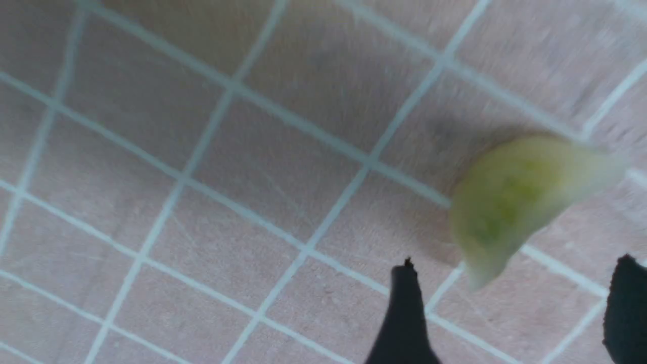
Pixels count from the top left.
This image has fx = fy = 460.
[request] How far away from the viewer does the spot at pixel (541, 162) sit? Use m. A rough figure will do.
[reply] 0.14 m
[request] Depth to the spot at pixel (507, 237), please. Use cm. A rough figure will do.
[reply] 15 cm
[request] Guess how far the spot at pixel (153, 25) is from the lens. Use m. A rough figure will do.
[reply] 0.14 m
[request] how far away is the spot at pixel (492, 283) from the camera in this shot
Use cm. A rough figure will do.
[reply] 16 cm
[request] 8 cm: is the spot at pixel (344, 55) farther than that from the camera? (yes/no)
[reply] yes
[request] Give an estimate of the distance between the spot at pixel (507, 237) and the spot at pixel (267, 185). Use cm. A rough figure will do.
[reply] 8 cm
